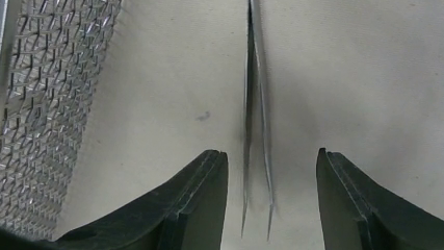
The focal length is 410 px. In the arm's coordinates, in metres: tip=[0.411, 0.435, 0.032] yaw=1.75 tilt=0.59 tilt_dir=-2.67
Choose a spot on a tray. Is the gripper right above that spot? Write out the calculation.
Tray: at (56, 11)
Where the gripper would land: (273, 137)
Gap right in the image ≈ -0.054 m
Gap up in the image ≈ 0.052 m
Image right, in the arm's axes = (cos(yaw), sin(yaw)) = (cos(1.75), sin(1.75)) = (-0.178, 0.984)
Image up, in the arm's axes = (-sin(yaw), cos(yaw)) = (-0.984, -0.178)
Move = gap right × image right + gap up × image up = -0.054 × (-0.178, 0.984) + 0.052 × (-0.984, -0.178) = (-0.042, -0.062) m
New position = tip + move = (0.411, 0.435) + (-0.042, -0.062) = (0.369, 0.373) m
Distance to move = √((-0.042)² + (-0.062)²) = 0.075 m
Lined up (within 0.02 m)? 0.075 ≥ 0.02, so no
